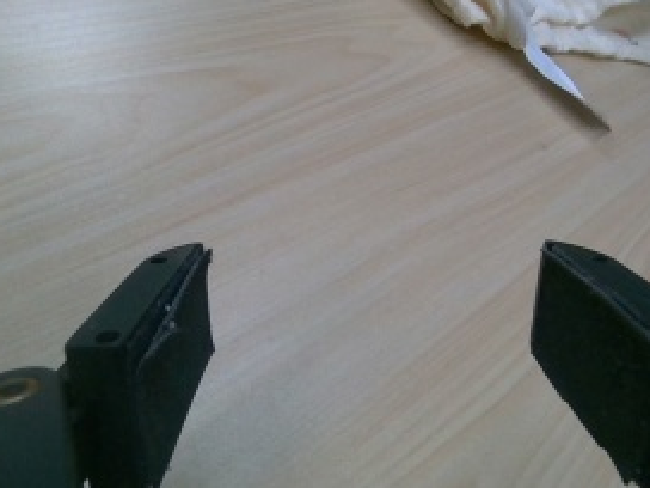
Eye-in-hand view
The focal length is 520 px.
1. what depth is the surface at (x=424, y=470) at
Approximately 16 cm
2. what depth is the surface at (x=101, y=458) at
Approximately 7 cm
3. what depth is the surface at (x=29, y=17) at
Approximately 22 cm
